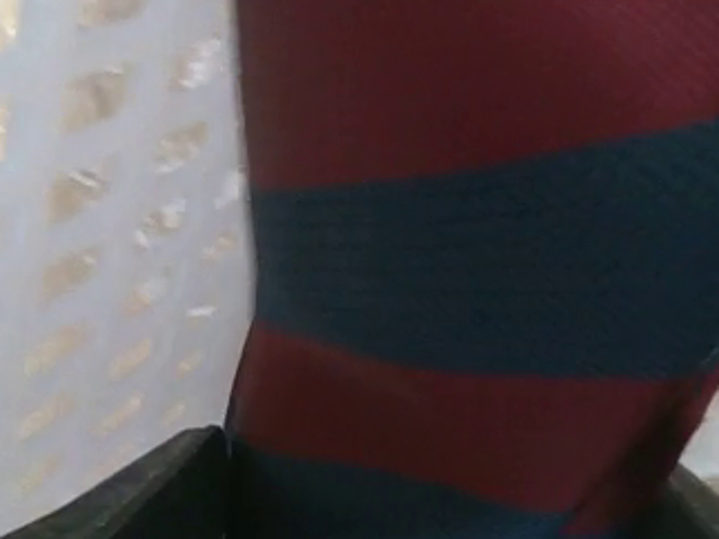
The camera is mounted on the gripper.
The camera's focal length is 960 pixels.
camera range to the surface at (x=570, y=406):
11 cm
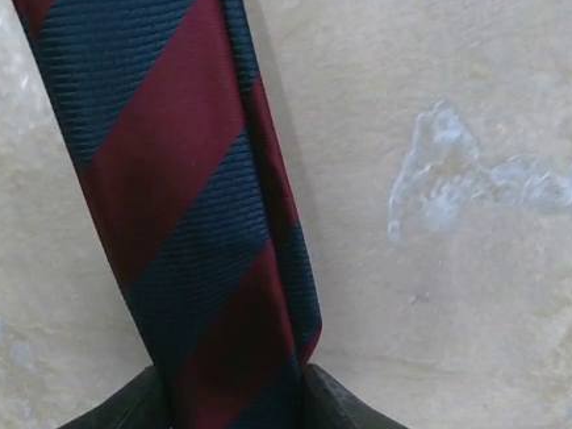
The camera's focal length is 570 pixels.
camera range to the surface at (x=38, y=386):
15 cm
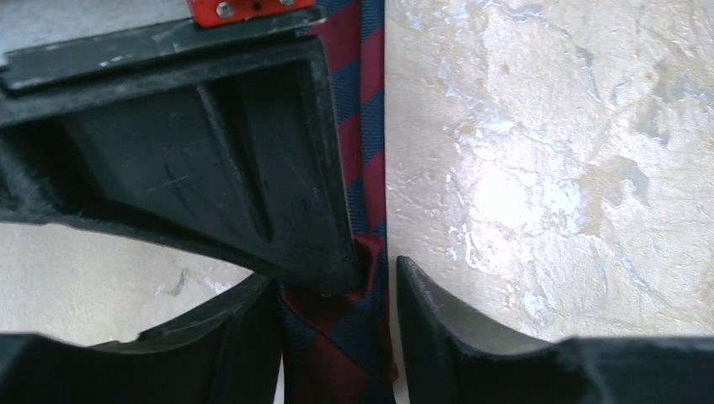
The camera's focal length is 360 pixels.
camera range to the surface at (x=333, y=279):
11 cm
